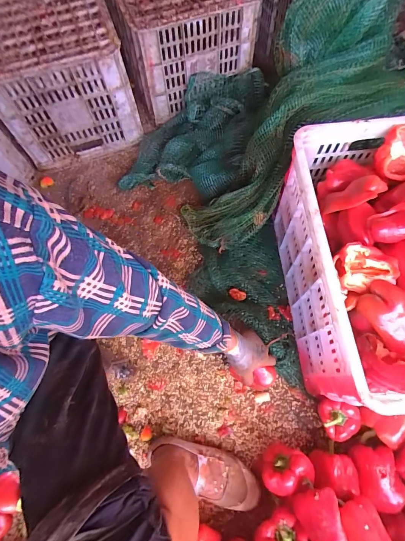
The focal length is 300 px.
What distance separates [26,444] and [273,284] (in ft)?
1.971

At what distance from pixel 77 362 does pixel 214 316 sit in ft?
0.726

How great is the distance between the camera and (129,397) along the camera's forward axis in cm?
68.7

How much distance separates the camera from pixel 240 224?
0.721 m

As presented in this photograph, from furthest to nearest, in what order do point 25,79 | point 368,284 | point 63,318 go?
point 25,79, point 368,284, point 63,318

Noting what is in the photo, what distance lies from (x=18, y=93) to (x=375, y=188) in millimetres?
796

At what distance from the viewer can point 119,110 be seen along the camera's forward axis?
808 millimetres

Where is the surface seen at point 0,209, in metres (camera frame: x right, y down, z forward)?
(-0.123, -0.037, 0.184)

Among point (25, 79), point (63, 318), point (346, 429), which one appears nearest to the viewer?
point (63, 318)

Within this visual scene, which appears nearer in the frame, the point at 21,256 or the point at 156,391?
the point at 21,256

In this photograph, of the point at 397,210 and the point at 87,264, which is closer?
the point at 87,264

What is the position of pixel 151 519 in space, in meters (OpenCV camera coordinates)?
(-0.044, 0.217, 0.258)

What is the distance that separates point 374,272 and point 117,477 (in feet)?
1.635

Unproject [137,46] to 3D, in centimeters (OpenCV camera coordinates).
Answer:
(-16.2, -55.7, 74.4)

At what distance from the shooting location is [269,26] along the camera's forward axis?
96.2cm

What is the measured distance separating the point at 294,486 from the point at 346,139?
26.47 inches

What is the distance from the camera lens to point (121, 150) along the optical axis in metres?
0.920

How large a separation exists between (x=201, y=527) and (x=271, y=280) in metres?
0.539

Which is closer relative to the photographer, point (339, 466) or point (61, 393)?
point (61, 393)

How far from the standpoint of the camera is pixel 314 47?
77.1 centimetres

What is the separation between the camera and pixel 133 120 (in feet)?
2.810

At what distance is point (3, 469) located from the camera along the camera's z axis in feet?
1.317

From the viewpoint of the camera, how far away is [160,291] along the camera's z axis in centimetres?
38.5
